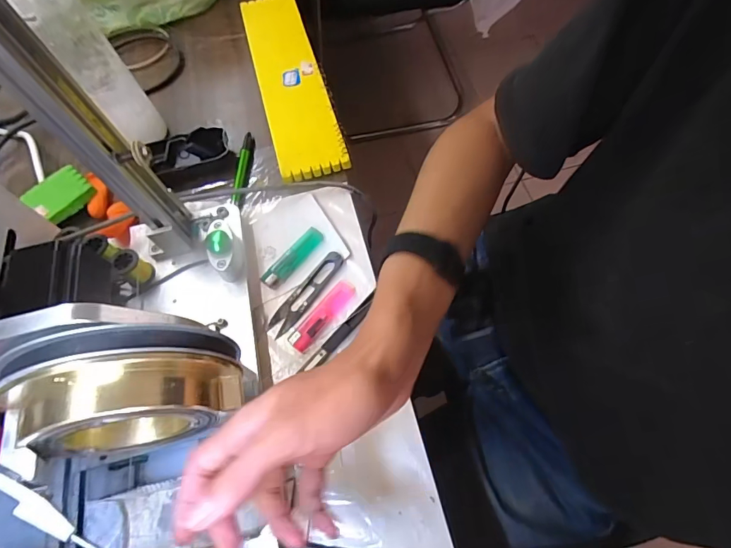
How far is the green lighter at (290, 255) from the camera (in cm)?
45.0
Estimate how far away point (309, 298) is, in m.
0.429
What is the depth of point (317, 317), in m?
0.418
